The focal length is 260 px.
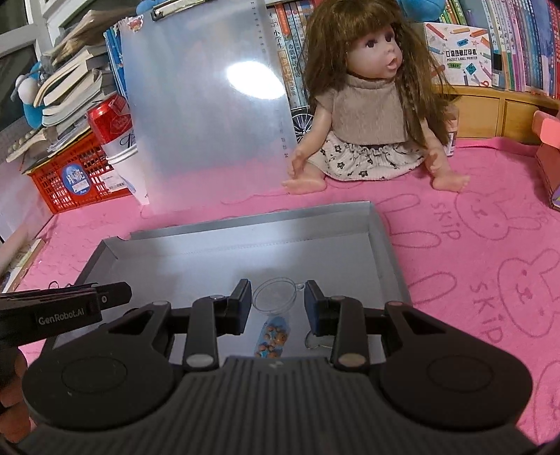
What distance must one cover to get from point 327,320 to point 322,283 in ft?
0.345

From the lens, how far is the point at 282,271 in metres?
0.212

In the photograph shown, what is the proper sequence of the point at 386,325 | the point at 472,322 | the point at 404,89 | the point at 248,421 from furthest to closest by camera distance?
1. the point at 404,89
2. the point at 472,322
3. the point at 386,325
4. the point at 248,421

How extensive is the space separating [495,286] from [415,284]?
0.074 m

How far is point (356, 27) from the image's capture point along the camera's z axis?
0.187 metres

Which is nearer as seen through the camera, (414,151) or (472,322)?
(472,322)

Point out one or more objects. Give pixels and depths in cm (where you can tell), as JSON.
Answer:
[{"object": "small clear cup", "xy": [274, 297]}, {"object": "tray", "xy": [245, 224], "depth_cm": 23.6}, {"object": "doll", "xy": [368, 105], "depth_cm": 25.8}, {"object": "pink box", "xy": [549, 158]}]

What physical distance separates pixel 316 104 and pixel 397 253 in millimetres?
203

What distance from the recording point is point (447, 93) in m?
0.279

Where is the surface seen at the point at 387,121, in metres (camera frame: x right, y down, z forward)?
(0.124, -0.115, 0.261)

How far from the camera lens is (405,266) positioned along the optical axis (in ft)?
0.633

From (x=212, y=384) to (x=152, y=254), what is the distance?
24.8 cm

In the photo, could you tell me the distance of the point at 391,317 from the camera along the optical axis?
0.077 meters

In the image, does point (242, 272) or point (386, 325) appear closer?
point (386, 325)

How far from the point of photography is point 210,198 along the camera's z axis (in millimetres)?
341

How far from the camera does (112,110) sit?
283 mm

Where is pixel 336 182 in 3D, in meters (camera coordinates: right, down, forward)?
(0.070, -0.049, 0.303)

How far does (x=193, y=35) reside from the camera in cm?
28.0
